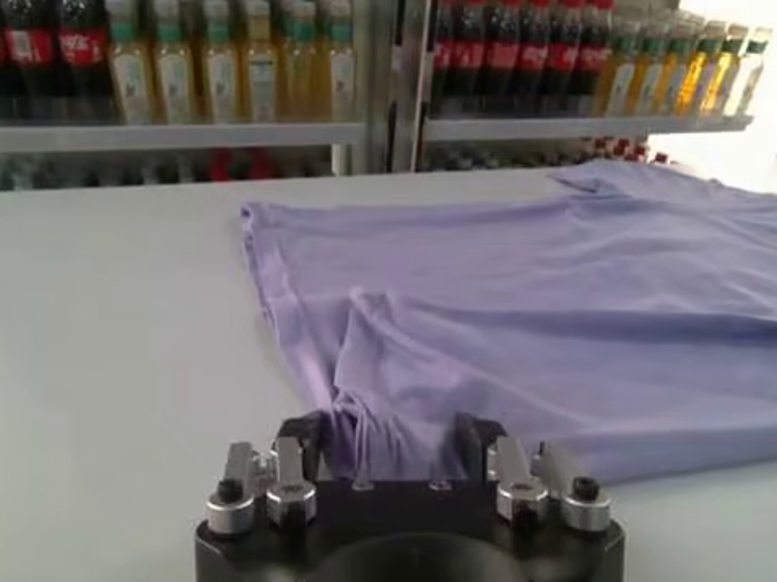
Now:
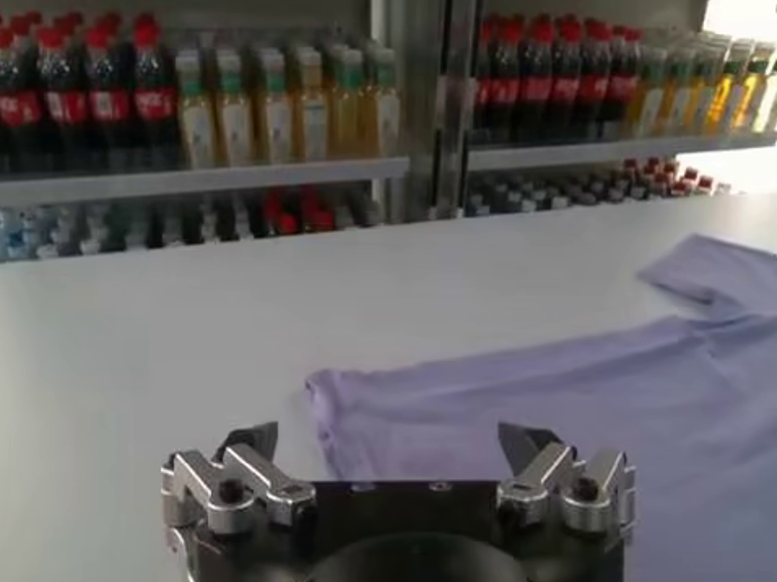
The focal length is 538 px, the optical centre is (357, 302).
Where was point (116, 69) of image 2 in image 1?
[36, 6]
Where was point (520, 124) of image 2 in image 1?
[485, 93]
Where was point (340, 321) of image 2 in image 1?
[227, 274]
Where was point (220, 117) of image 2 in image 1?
[157, 68]
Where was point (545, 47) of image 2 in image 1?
[513, 11]
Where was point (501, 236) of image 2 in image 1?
[438, 193]
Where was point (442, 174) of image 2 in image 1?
[398, 144]
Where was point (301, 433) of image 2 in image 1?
[137, 401]
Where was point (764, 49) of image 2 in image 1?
[739, 28]
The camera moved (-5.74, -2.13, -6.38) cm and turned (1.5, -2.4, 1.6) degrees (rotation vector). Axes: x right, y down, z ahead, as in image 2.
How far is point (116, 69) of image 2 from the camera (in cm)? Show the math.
Same point in image 1: (36, 6)
Lens distortion: small
Corrected for the turn = (36, 6) rotated by (-1.5, 2.4, -1.6) degrees = (62, 39)
Shift in x = 62 - 116 = -54 px
Pixels from centre = 62 - 357 = -295 px
Depth = (focal length × move right - pixels from centre × move ahead) / shift = (538 × (-5.74) - (-295) × (-6.38)) / (-54) = (-3088.12 - 1882.1) / (-54) = -4970.22 / (-54) = 92.0 cm
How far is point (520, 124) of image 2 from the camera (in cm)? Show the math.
Same point in image 1: (485, 93)
Lens distortion: small
Corrected for the turn = (485, 93) rotated by (-1.5, 2.4, -1.6) degrees = (502, 103)
Shift in y = 103 - 124 = -21 px
Pixels from centre = 103 - 302 = -199 px
Depth = (focal length × move down - pixels from centre × move ahead) / shift = (538 × (-2.13) - (-199) × (-6.38)) / (-21) = (-1145.94 - 1269.62) / (-21) = -2415.56 / (-21) = 115.0 cm
